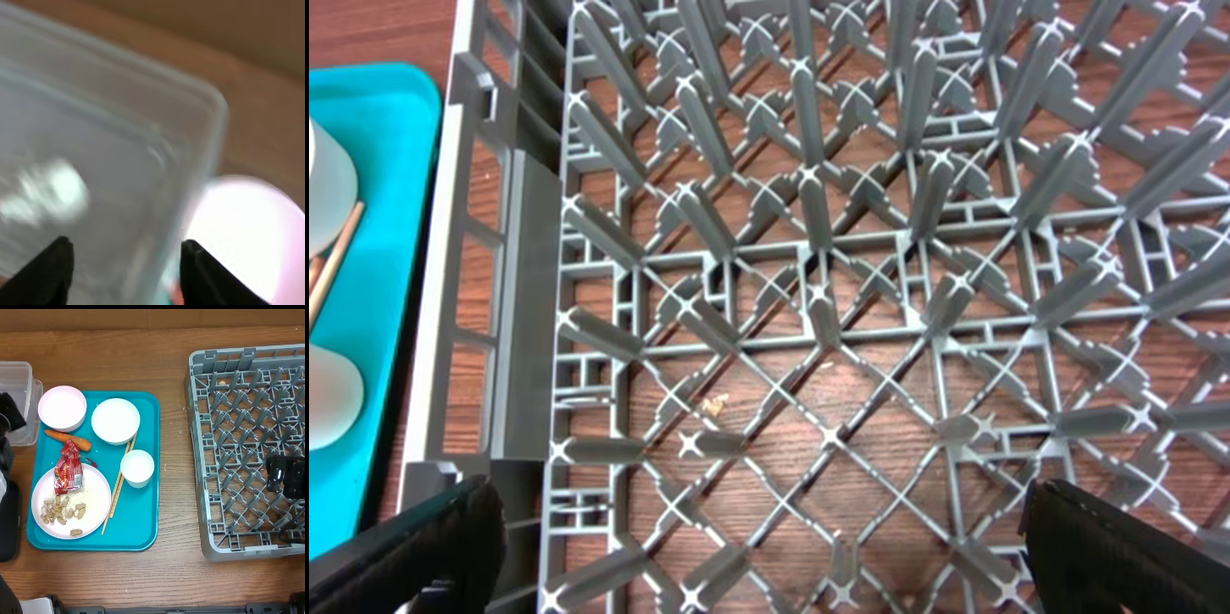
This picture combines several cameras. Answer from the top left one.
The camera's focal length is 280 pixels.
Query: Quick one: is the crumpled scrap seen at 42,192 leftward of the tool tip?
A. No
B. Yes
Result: B.
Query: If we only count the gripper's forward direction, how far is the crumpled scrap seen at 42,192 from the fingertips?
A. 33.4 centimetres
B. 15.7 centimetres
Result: B.
